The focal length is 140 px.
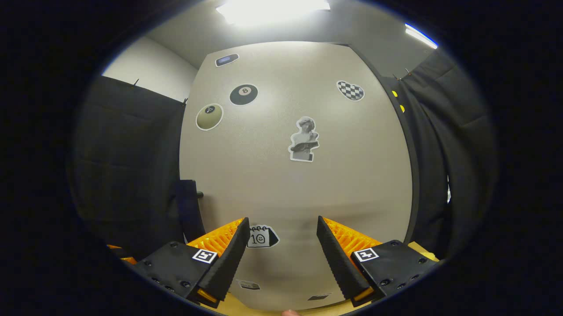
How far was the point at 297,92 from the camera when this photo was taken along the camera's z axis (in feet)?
0.59

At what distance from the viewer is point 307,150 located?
16.5cm

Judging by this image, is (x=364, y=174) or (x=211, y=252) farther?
(x=364, y=174)

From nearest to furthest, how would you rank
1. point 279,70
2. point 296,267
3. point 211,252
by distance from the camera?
point 211,252 < point 296,267 < point 279,70

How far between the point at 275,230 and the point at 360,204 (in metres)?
0.11

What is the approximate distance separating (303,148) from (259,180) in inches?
2.67

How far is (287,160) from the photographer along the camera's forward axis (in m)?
0.16

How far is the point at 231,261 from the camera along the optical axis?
7.1cm

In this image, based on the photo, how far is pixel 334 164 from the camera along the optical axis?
0.526 ft

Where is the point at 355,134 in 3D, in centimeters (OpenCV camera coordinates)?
(9.6, -4.1, 16.6)

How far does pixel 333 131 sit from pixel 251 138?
10.4cm

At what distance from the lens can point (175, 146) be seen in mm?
177

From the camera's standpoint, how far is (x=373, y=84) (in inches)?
7.08

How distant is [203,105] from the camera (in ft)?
0.61

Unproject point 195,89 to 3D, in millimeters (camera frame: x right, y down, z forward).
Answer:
(-166, -156, 197)

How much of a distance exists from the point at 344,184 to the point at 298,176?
5.7 cm

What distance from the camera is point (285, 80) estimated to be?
7.31 inches

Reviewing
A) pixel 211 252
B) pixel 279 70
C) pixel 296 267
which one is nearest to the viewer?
pixel 211 252

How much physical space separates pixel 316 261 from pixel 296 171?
0.475ft

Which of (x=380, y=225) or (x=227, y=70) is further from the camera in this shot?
(x=227, y=70)

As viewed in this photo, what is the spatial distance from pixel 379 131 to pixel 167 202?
340 millimetres

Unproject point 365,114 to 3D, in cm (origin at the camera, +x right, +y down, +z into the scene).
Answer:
(12.1, -7.8, 17.0)

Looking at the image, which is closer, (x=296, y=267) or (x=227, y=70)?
(x=296, y=267)
